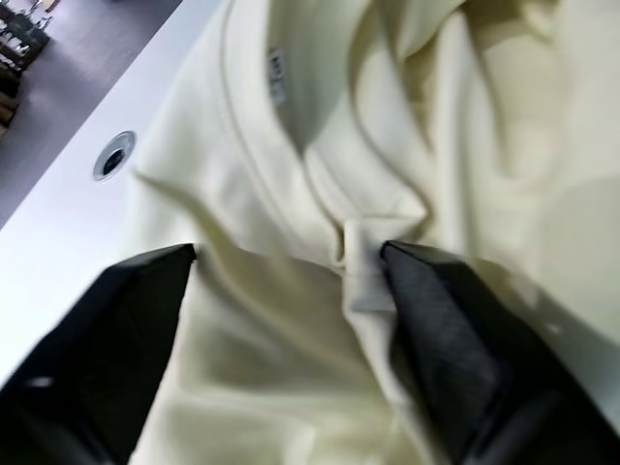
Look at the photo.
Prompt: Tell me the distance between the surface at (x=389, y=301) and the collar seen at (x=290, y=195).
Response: Roughly 4.7 cm.

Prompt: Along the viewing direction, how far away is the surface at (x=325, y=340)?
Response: Roughly 9.2 cm.

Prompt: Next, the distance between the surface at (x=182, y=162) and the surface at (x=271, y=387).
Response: Roughly 8.0 cm.

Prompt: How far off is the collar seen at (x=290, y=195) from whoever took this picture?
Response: Roughly 9.8 cm.

